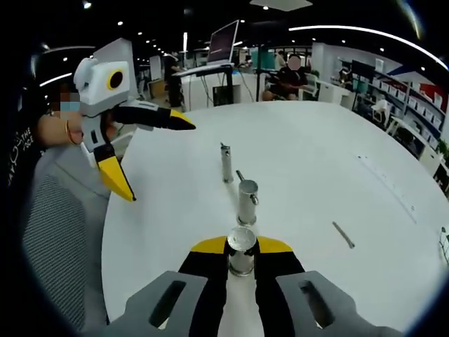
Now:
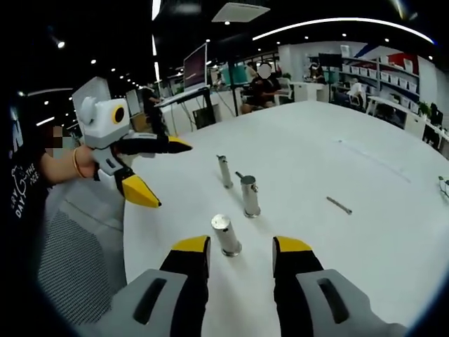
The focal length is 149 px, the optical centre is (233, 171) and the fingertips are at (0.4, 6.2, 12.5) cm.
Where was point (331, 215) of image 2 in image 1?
[333, 243]
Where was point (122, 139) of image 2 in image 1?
[118, 106]
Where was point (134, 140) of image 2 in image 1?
[132, 109]
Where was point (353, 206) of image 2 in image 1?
[357, 240]
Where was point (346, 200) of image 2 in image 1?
[351, 230]
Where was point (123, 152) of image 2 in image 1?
[118, 121]
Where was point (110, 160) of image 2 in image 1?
[95, 132]
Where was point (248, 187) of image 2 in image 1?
[246, 196]
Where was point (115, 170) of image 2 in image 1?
[96, 146]
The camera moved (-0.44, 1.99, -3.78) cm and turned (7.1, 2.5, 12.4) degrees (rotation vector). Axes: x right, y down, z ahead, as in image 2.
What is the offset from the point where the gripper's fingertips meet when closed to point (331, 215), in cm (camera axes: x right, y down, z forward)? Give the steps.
Match in image 1: (333, 243)
Lens distortion: too large to triangulate
Depth by eye ≈ 18.2 cm
Right of the camera ≈ 14.7 cm
Down from the camera ≈ 6.6 cm
Offset = (right, down, depth) - fingertips = (14.7, 6.6, 18.2) - (0.4, 6.2, 12.5) = (14.3, 0.4, 5.7) cm
Would the fingertips close on that exact spot? no
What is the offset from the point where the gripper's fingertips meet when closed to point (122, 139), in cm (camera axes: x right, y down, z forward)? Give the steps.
Match in image 1: (118, 106)
Lens distortion: too large to triangulate
Depth by eye ≈ 18.6 cm
Right of the camera ≈ -17.8 cm
Down from the camera ≈ -5.2 cm
Offset = (right, down, depth) - fingertips = (-17.8, -5.2, 18.6) - (0.4, 6.2, 12.5) = (-18.2, -11.4, 6.1) cm
Would the fingertips close on that exact spot? no
